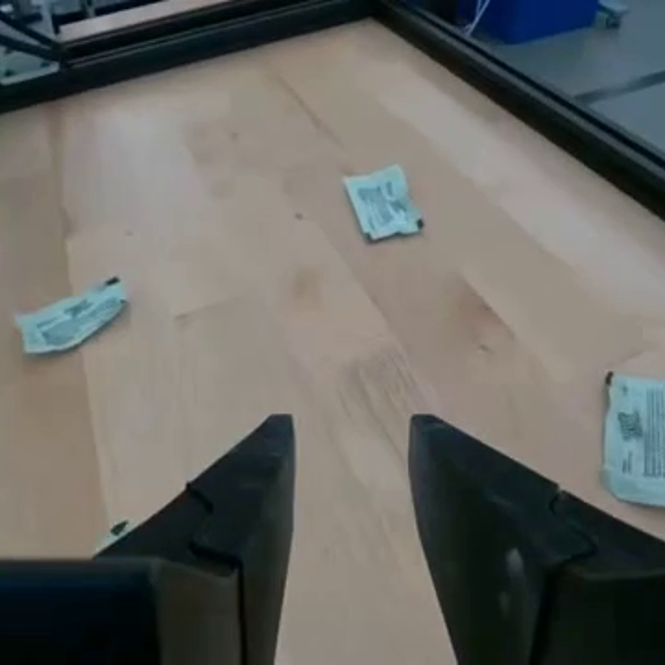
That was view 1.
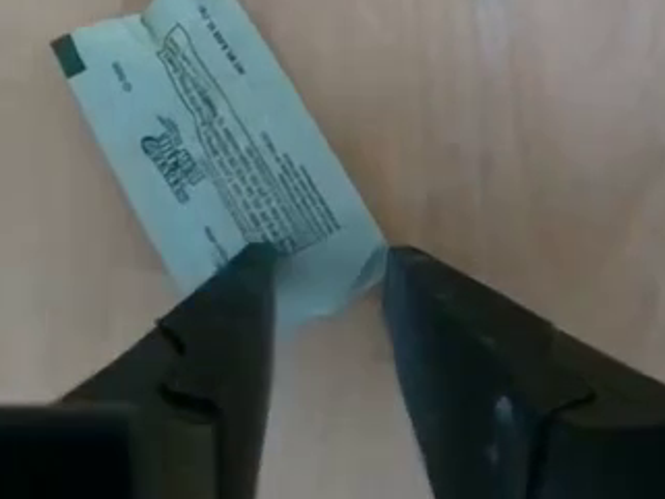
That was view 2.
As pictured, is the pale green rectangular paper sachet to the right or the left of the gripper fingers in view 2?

left

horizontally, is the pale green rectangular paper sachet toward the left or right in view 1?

right

